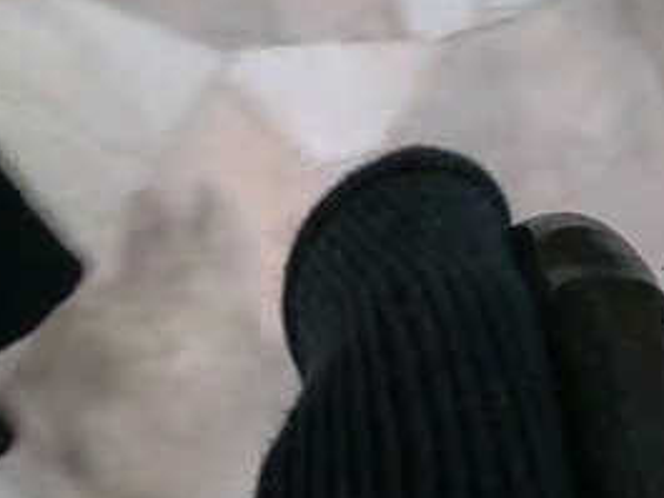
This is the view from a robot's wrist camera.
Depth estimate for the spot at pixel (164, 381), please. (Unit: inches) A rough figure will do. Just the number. 31
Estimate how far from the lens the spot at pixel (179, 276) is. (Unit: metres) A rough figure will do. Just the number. 0.82
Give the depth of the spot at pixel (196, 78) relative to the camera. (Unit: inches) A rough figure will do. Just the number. 35
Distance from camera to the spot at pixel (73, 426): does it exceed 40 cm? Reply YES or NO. YES
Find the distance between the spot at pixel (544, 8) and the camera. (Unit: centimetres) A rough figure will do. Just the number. 91
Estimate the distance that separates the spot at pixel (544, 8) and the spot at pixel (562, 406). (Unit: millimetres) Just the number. 896
